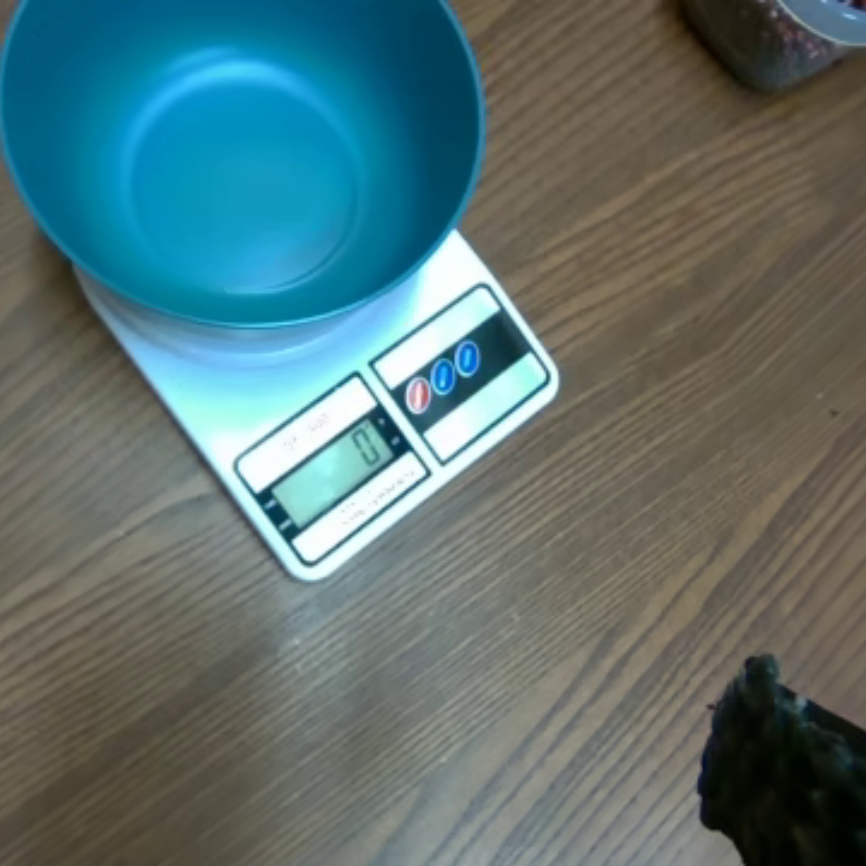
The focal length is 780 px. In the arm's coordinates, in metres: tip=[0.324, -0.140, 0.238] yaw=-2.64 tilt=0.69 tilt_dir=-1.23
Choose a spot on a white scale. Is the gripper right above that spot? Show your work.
White scale: at (337, 412)
Spot straight below the gripper: (274, 643)
Offset right in the picture ≈ 0.023 m
Offset up in the picture ≈ 0.096 m
Picture right, in the arm's axes = (cos(yaw), sin(yaw)) = (cos(-2.64), sin(-2.64)) = (-0.877, -0.481)
Picture up, in the arm's axes = (-sin(yaw), cos(yaw)) = (0.481, -0.877)
Move = offset right * picture right + offset up * picture up = 0.023 * (-0.877, -0.481) + 0.096 * (0.481, -0.877) = (0.026, -0.095) m
Goal = tip + move = (0.324, -0.140) + (0.026, -0.095) = (0.350, -0.235) m
Distance to move = sqrt(0.026^2 + (-0.095)^2) = 0.098 m
Lined up (within 0.02 m)? 0.098 >= 0.02, so no
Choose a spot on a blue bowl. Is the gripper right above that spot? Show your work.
Blue bowl: at (241, 133)
Spot straight below the gripper: (274, 643)
Offset right in the picture ≈ -0.023 m
Offset up in the picture ≈ 0.209 m
Picture right, in the arm's axes = (cos(yaw), sin(yaw)) = (cos(-2.64), sin(-2.64)) = (-0.877, -0.481)
Picture up, in the arm's axes = (-sin(yaw), cos(yaw)) = (0.481, -0.877)
Move = offset right * picture right + offset up * picture up = -0.023 * (-0.877, -0.481) + 0.209 * (0.481, -0.877) = (0.121, -0.172) m
Goal = tip + move = (0.324, -0.140) + (0.121, -0.172) = (0.445, -0.312) m
Distance to move = sqrt(0.121^2 + (-0.172)^2) = 0.210 m
Lined up (within 0.02 m)? 0.210 >= 0.02, so no
